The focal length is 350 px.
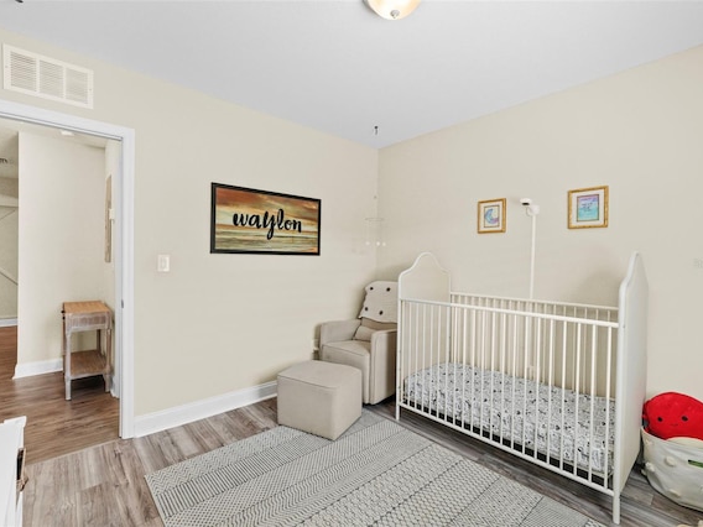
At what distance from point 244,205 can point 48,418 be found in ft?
7.03

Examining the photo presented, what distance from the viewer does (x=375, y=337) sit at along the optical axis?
2820mm

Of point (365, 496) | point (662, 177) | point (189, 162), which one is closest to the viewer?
point (365, 496)

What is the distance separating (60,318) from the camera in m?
3.53

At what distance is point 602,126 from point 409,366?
212cm

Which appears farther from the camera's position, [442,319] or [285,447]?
[442,319]

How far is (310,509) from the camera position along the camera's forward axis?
5.53ft

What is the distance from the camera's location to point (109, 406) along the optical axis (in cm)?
276

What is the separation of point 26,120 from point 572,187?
3.45 meters

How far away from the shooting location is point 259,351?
293cm

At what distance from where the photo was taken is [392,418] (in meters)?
2.68

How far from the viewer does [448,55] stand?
6.69ft

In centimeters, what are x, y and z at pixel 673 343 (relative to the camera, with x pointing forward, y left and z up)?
(207, -187, -46)

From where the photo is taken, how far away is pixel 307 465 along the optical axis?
6.67 feet

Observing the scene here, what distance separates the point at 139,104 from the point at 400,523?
2.89 m

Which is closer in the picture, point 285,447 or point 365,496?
point 365,496

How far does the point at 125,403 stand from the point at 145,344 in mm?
395

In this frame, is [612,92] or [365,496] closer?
[365,496]

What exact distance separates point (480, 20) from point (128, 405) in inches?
121

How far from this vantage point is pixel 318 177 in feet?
10.9

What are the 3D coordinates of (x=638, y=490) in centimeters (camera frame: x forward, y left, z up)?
(189, -153, -121)

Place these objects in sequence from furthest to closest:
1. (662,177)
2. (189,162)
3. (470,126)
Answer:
(470,126) > (189,162) > (662,177)

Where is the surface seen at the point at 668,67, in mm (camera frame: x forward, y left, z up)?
(2084, -1858, 1150)
